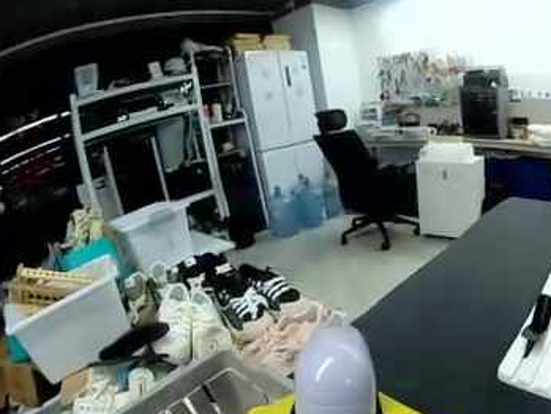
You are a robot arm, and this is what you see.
From where this photo was taken, how far away is the point at (403,158)? Give it in feet. Return JSON.
Answer:
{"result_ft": 11.9}
is the point at (187,359) closer than 4.5 feet to the camera
Return JSON.
Answer:
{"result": true}
Depth comparison between the point at (223,196) and the pale lilac egg-shaped earbud case at (335,386): which is farther? Return JSON.
Answer:
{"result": "point at (223,196)"}
Does the point at (213,41) or the point at (294,345) sit farther from the camera? Return JSON.
Answer:
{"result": "point at (213,41)"}
Given the point at (221,82) and the point at (210,361), return the one farther from the camera. Return JSON.
Answer:
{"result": "point at (221,82)"}
How far is the point at (403,158) from the pale lilac egg-shaped earbud case at (335,386)? Give it in feet. Return JSON.
Answer:
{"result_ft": 12.7}
